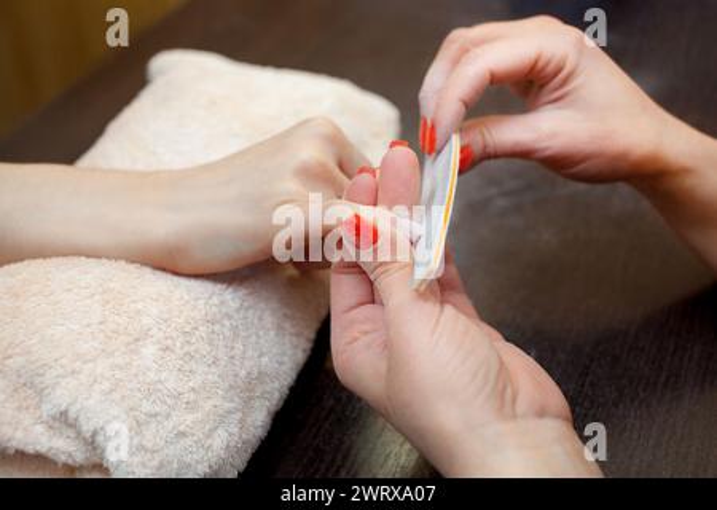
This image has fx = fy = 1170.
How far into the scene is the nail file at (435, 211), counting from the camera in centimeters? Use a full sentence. The distance from the camera to the nail file at (435, 211) comes out to 60.6 centimeters.
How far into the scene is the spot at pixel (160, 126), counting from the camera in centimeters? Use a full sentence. The distance from the camera to the spot at pixel (160, 126) comes out to 79.8 centimeters.
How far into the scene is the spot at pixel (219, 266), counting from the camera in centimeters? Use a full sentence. The distance from the camera to the spot at pixel (219, 266) comes out to 67.0 centimeters.
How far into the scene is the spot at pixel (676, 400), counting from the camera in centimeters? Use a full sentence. The distance from the camera to the spot at pixel (676, 400) comes out to 68.8 centimeters.
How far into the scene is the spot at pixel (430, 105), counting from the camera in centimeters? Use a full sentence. The distance from the camera to the spot at pixel (430, 105) comes out to 73.1 centimeters.
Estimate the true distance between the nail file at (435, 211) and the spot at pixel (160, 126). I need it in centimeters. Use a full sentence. The vector from the nail file at (435, 211) to the spot at pixel (160, 126) has a length of 26.8 centimeters.
